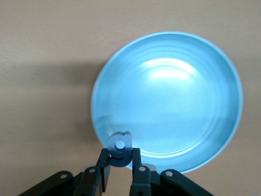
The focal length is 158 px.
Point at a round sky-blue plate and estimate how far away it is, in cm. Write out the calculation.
Location: (183, 101)
Edge pixels: (102, 69), (235, 130)
Span in the image = √((235 - 102)² + (130 - 69)²) = 146 px
Actual span ≈ 19.3 cm
Depth = focal length × actual span / span in the image = 158 × 19.3 / 146 = 20.9 cm
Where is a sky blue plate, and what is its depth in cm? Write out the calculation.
Location: (171, 101)
Edge pixels: (102, 69), (235, 130)
Span in the image = √((235 - 102)² + (130 - 69)²) = 146 px
Actual span ≈ 19.3 cm
Depth = focal length × actual span / span in the image = 158 × 19.3 / 146 = 20.9 cm
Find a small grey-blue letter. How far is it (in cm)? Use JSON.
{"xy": [120, 148], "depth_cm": 14.9}
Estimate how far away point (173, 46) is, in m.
0.202
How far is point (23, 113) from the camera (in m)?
0.232
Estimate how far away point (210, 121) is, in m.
0.227
